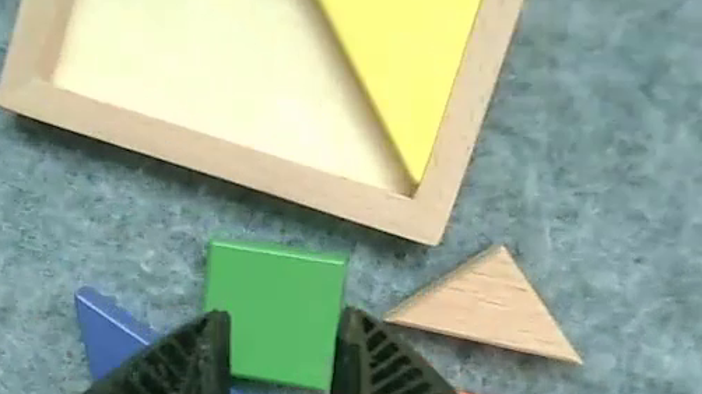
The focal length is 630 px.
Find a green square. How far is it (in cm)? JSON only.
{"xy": [276, 296], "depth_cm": 15.8}
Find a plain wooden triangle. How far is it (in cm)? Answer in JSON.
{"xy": [485, 302], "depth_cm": 15.3}
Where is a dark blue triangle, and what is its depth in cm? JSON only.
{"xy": [108, 329], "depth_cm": 16.6}
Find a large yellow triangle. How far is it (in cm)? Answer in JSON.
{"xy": [423, 2], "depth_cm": 15.2}
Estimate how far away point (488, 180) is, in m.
0.160
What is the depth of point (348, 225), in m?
0.165
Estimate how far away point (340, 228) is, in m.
0.165
